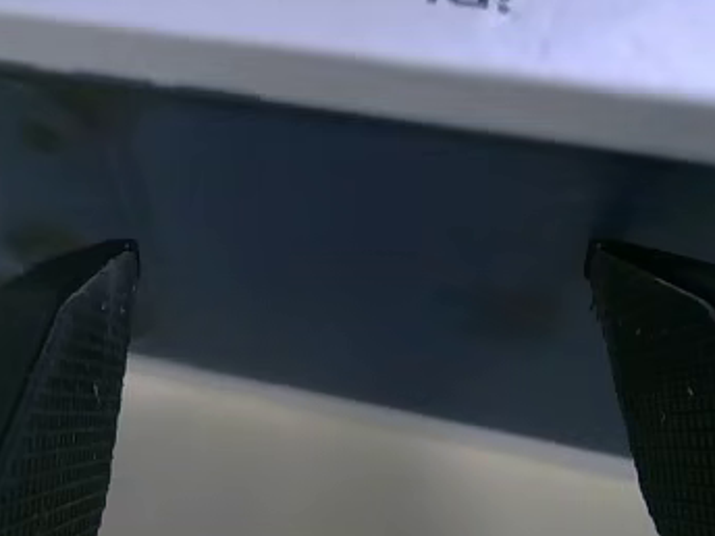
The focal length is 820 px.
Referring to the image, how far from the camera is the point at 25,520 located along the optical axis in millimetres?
64

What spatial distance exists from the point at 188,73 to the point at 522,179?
41 mm

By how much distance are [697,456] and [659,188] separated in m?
0.030

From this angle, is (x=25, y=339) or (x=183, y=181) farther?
(x=183, y=181)

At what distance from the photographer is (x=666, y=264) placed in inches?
3.60

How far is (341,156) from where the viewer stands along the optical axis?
0.327 ft

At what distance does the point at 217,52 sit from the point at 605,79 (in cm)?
4.2

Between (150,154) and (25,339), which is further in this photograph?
(150,154)

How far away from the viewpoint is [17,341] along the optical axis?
2.75 inches

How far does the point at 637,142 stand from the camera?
89 millimetres

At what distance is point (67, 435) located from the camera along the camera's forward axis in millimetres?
74

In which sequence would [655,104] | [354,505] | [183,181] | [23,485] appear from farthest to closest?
1. [354,505]
2. [183,181]
3. [655,104]
4. [23,485]

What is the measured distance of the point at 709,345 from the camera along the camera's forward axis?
0.255 feet

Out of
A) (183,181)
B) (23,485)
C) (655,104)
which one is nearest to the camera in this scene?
(23,485)

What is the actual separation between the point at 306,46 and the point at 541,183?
32 millimetres

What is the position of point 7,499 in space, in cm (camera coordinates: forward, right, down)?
(6.1, -2.6, 1.7)

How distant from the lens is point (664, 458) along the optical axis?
87 millimetres

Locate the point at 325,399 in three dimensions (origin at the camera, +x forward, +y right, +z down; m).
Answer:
(0.157, -0.006, 0.025)

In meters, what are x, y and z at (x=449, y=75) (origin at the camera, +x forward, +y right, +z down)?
(0.087, 0.010, -0.021)

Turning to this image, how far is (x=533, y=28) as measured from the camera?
0.291 ft

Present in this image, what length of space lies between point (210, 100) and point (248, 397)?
74 mm

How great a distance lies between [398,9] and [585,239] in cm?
3.7

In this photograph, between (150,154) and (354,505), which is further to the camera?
(354,505)
